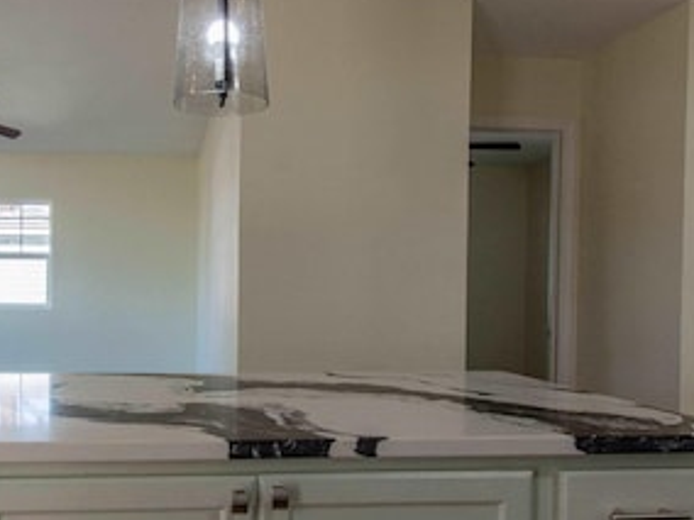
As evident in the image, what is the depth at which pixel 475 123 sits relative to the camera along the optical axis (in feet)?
12.9

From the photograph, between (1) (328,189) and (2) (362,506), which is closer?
(2) (362,506)

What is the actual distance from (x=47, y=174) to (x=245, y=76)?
16.7 ft

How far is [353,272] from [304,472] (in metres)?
1.90

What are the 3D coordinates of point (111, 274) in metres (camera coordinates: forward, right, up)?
(6.07, -2.21, -0.13)

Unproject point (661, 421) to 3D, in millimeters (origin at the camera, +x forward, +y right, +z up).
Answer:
(1378, 555, -301)

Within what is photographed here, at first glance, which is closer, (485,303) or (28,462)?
(28,462)

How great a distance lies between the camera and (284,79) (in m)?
2.94

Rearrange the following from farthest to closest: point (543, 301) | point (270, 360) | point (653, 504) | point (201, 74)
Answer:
point (543, 301), point (270, 360), point (201, 74), point (653, 504)

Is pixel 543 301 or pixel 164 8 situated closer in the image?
pixel 164 8

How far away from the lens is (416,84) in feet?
10.1

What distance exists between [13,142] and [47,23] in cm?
282

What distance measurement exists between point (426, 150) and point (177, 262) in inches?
146

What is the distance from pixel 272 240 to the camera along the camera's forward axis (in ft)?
9.55

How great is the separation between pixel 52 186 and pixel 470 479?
5.70 metres

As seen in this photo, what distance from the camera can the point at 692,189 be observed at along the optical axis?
340 centimetres

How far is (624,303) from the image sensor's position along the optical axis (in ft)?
12.2

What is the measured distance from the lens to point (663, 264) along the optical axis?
3.48 metres

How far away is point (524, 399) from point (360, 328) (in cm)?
143

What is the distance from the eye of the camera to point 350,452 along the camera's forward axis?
1.10 m

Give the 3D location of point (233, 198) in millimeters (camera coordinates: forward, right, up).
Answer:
(3180, -547, 283)

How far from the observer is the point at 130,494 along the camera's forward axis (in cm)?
102

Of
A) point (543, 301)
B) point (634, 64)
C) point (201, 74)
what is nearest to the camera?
point (201, 74)
